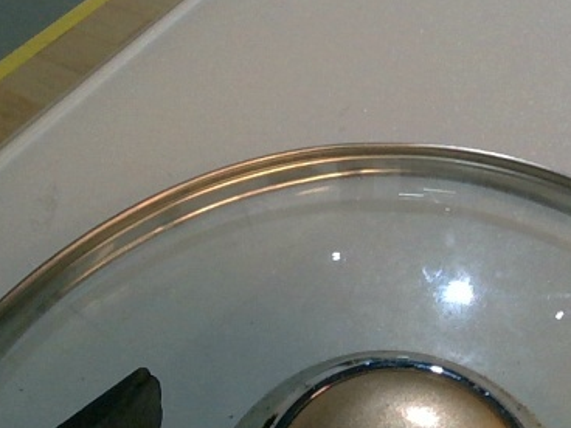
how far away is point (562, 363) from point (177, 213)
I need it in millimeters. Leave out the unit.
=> 125
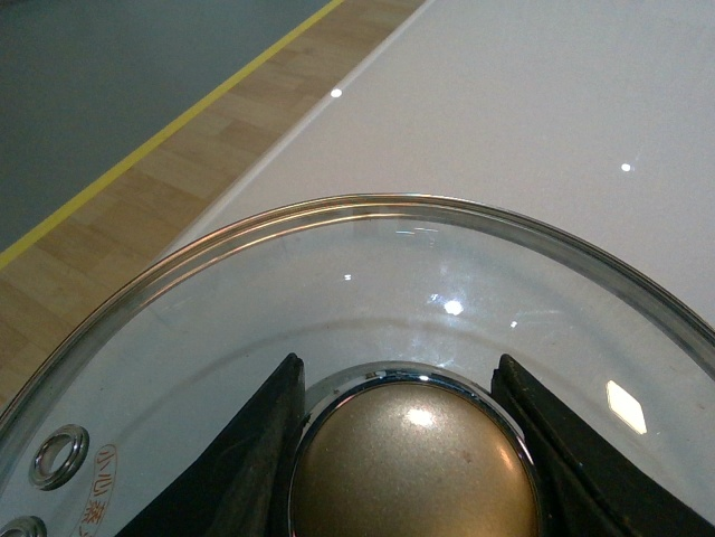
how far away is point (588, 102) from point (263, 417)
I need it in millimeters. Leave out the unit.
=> 307
